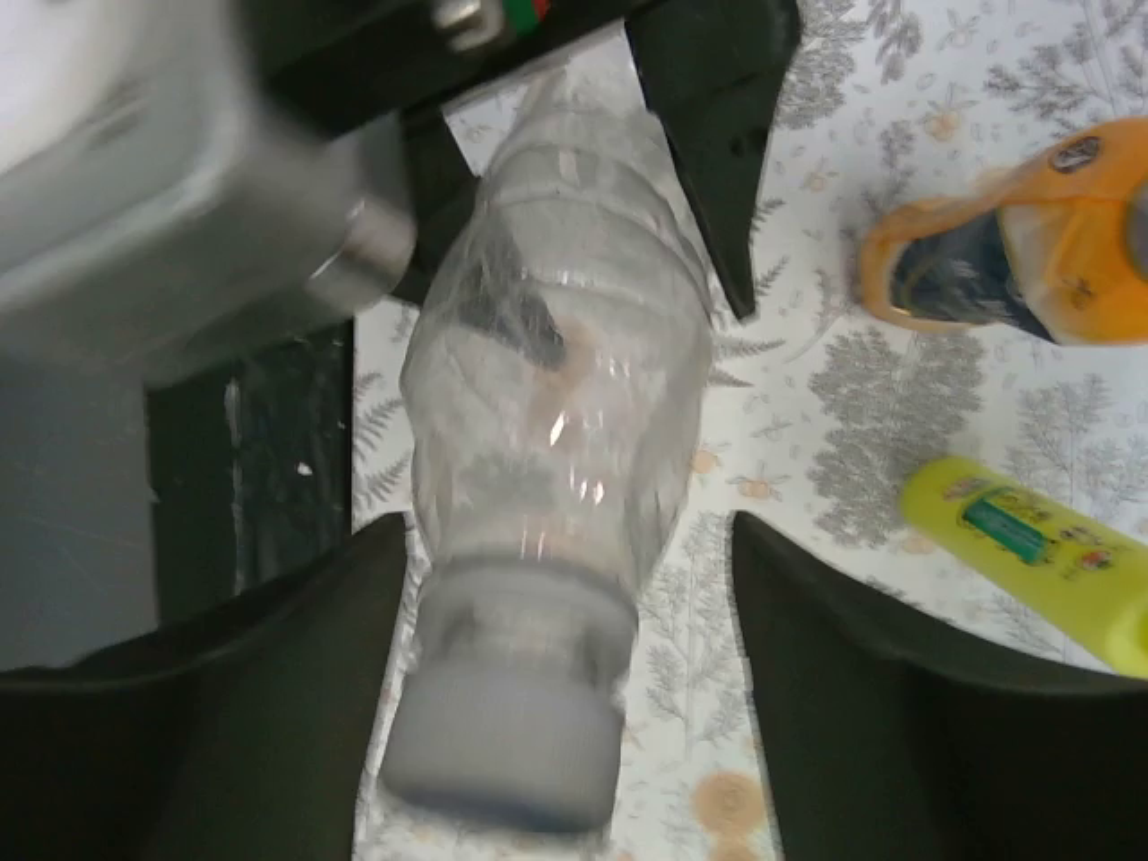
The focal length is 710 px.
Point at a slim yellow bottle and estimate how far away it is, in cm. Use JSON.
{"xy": [1062, 564], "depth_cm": 25.2}
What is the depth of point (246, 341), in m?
0.071
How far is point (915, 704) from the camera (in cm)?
6.9
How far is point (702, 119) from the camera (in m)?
0.117
